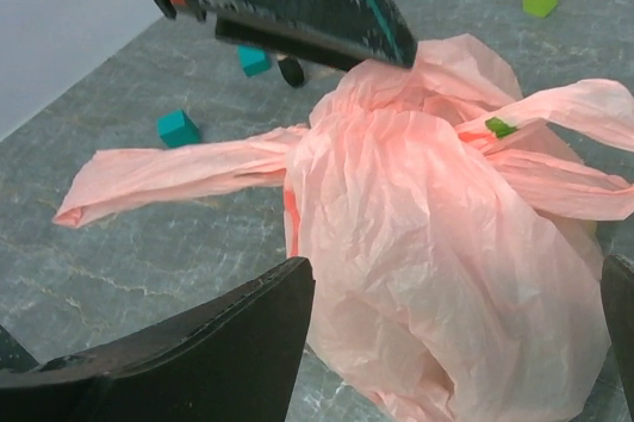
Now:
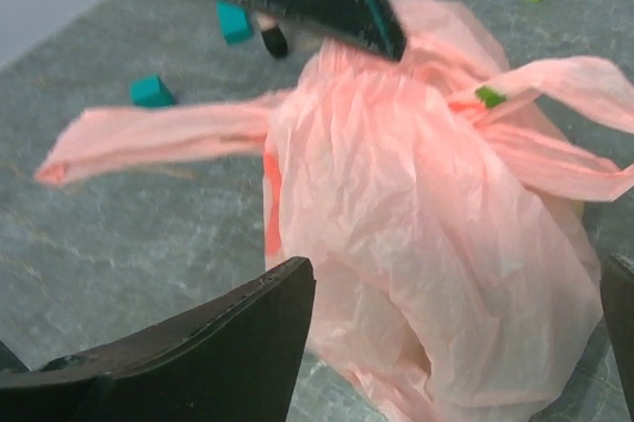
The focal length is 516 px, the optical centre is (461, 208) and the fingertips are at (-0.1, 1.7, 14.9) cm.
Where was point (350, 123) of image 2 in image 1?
[363, 164]
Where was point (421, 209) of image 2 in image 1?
[436, 244]
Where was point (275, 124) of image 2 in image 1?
[291, 166]
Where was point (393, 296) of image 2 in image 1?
[413, 329]
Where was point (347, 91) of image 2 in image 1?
[358, 131]
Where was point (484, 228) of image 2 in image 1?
[500, 258]
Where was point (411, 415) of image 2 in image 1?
out of view
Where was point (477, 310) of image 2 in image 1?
[496, 337]
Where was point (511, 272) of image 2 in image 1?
[529, 299]
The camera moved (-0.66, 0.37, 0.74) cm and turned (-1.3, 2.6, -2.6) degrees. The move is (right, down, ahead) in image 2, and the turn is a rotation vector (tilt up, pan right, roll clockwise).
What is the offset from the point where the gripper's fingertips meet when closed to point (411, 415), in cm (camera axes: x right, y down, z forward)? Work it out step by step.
Same point in image 1: out of view, so can't triangulate
Depth by eye ≈ 28.0 cm
Right of the camera = (x − centre x) × depth / focal length = (411 − 461) × 28.0 / 516 = -2.7 cm
Down from the camera = (y − centre y) × depth / focal length = (415 − 208) × 28.0 / 516 = 11.2 cm
Offset = (right, down, depth) − fingertips = (-2.7, 11.2, 28.0) − (-0.1, 1.7, 14.9) = (-2.6, 9.5, 13.1) cm
Between the fingers? no
